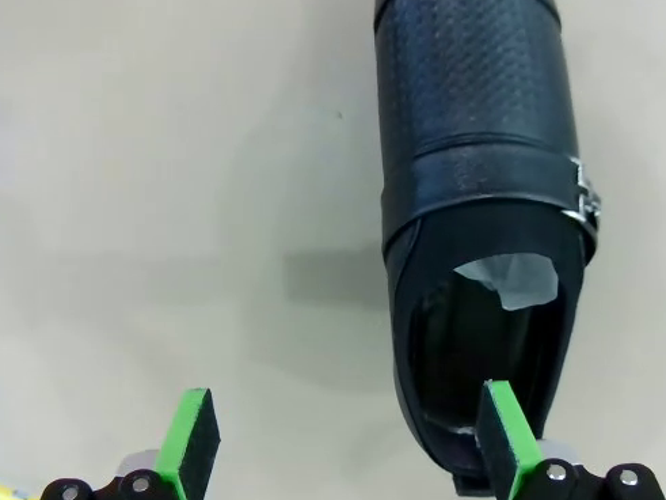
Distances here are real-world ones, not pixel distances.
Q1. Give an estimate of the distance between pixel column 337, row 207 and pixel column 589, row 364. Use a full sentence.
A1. The straight-line distance between pixel column 337, row 207 and pixel column 589, row 364 is 17.2 centimetres.

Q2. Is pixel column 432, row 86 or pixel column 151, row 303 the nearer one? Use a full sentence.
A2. Measured from the camera, the closer of pixel column 432, row 86 and pixel column 151, row 303 is pixel column 432, row 86.

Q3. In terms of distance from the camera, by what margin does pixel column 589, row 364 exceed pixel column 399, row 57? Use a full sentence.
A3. Subtracting the depth of pixel column 399, row 57 from that of pixel column 589, row 364 gives 7.8 centimetres.

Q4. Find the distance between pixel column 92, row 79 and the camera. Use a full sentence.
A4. From where the picture was taken, pixel column 92, row 79 is about 23.9 centimetres away.

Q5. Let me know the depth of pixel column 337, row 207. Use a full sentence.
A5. The camera depth at pixel column 337, row 207 is 24.5 centimetres.

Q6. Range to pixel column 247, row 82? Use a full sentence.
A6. Looking through the camera, pixel column 247, row 82 is about 23.2 centimetres away.

